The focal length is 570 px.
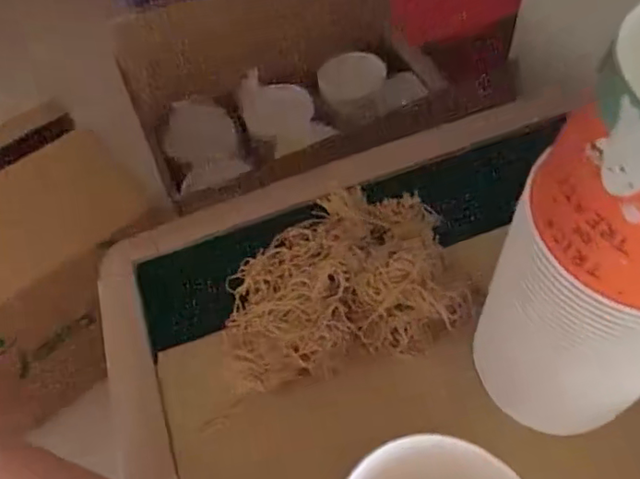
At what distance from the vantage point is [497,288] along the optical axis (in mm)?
517

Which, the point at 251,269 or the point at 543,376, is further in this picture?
the point at 251,269

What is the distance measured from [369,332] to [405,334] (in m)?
0.040

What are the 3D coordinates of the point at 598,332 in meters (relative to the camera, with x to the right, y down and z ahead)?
(0.237, 0.079, 0.483)

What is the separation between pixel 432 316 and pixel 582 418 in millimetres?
175

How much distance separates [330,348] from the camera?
632 millimetres

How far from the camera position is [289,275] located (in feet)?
2.214

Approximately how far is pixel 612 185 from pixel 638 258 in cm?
4.8

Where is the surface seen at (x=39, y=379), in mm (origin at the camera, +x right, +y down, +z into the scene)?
(-310, 155, 626)

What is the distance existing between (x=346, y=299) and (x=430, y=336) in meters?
0.102

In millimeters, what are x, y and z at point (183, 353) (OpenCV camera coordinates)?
(-156, 130, 648)

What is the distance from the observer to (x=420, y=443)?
1.492 ft

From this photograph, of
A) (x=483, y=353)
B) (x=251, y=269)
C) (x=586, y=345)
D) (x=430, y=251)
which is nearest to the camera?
(x=586, y=345)

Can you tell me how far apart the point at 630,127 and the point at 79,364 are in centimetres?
58.9

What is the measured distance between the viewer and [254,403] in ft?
2.067

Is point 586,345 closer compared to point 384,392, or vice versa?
point 586,345

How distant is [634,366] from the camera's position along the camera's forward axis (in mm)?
480

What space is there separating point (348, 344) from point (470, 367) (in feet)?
0.461

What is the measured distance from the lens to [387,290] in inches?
24.60

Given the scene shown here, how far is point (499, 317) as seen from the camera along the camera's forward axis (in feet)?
1.738

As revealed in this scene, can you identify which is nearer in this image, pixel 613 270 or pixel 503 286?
pixel 613 270

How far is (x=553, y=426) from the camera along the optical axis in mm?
561

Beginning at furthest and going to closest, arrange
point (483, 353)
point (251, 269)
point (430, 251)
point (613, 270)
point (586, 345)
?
point (251, 269) → point (430, 251) → point (483, 353) → point (586, 345) → point (613, 270)
